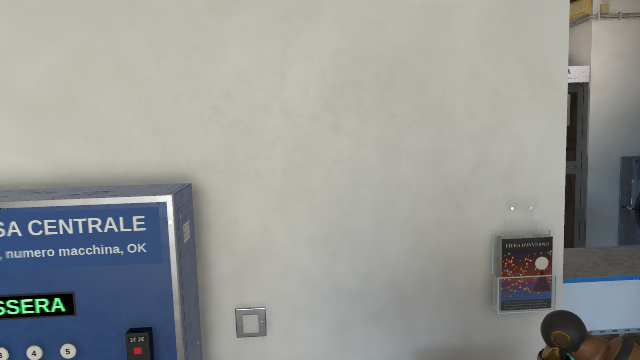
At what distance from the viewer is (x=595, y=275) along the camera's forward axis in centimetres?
287.8

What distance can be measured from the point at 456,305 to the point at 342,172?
517mm

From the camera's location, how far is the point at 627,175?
5.14 m

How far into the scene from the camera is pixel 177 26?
4.351ft

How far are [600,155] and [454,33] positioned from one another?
4.51m

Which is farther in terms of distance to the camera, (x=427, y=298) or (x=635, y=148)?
(x=635, y=148)

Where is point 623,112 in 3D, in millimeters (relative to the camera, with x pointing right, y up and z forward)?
(3080, 685, 5082)

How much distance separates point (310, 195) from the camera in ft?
4.59

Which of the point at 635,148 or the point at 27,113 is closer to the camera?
the point at 27,113

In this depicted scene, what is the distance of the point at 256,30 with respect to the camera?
4.395 feet

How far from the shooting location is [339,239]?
141.9 cm

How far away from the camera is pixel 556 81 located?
140.4cm

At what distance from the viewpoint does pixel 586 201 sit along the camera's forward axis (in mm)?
5176

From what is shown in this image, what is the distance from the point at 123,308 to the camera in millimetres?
1151

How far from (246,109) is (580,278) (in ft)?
7.73

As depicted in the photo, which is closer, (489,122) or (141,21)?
(141,21)

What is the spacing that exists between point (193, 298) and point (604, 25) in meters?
5.17

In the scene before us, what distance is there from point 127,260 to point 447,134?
0.89 m

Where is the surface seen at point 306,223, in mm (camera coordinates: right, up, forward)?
(-38, -122, 1408)

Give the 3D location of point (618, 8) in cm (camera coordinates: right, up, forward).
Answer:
(295.5, 169.8, 495.8)

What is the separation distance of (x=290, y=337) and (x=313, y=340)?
67 mm
